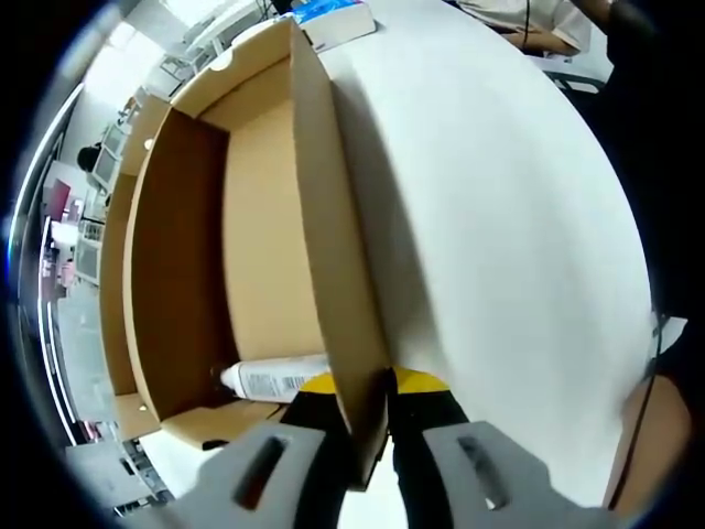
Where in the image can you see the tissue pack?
(331, 17)

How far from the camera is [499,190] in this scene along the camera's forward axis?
0.444 ft

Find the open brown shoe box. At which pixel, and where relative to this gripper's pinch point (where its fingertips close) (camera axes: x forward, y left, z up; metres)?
[253,244], offset (0.049, 0.093, 0.068)

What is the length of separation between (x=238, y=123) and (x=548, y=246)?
32.1 centimetres

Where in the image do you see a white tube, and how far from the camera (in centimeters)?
[275,379], 12.4 centimeters

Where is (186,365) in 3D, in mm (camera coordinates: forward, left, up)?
(126, 143, -78)

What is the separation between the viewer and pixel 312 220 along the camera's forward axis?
7.6 centimetres

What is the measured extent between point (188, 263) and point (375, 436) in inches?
7.58

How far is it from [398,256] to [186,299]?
0.569 feet

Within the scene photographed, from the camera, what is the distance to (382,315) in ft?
0.48

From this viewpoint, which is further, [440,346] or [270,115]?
[270,115]

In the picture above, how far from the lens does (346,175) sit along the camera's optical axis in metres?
0.15

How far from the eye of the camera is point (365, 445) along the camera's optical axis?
0.213 feet

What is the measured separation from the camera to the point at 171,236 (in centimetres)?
14.2

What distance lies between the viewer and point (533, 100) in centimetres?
13.2

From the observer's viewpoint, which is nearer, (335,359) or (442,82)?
(335,359)

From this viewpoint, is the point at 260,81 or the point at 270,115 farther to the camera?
the point at 270,115

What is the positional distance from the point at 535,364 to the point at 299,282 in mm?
176

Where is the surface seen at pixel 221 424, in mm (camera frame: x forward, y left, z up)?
(92, 88, -95)

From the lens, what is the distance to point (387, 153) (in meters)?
0.16
